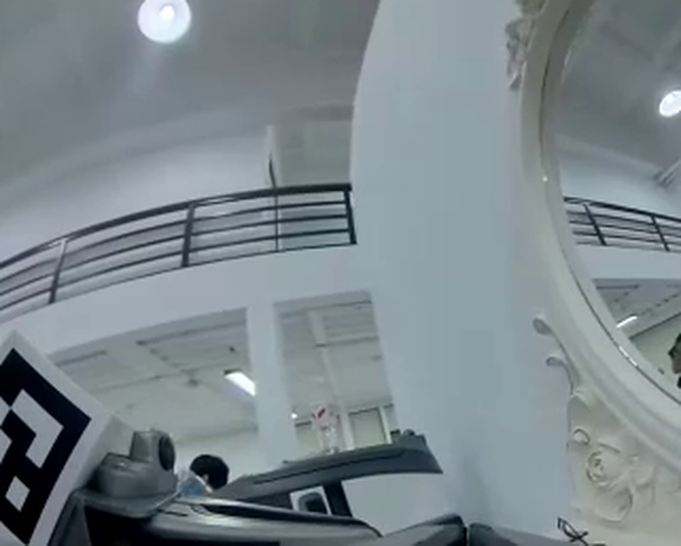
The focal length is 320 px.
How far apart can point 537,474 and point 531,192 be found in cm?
51.7

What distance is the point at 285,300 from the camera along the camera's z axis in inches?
108.51

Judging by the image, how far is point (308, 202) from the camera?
3553 mm

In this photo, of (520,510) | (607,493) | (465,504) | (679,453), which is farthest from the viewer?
(465,504)

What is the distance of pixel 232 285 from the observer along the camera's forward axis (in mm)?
2877

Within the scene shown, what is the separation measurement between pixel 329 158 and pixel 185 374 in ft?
10.593

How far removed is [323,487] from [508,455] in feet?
1.381

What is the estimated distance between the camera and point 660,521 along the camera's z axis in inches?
5.97

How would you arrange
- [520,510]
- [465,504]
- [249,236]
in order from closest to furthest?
[520,510] < [465,504] < [249,236]

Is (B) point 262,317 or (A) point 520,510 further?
(B) point 262,317

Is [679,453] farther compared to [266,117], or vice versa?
[266,117]

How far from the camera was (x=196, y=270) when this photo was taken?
3007mm

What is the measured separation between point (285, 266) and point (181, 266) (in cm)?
103.6

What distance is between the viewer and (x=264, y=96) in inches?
165.19

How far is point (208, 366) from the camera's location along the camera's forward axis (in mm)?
4024

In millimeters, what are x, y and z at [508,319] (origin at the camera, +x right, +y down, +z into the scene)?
(311, 78, 549)

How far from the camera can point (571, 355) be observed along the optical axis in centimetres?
31.7

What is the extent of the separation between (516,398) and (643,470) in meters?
0.335

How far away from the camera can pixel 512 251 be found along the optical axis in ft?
1.708

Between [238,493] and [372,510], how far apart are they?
0.320 metres

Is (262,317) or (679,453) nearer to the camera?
(679,453)

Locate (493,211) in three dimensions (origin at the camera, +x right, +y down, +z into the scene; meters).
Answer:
(0.277, -0.130, 0.578)

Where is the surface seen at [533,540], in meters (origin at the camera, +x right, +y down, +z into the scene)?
(0.052, 0.078, 0.061)
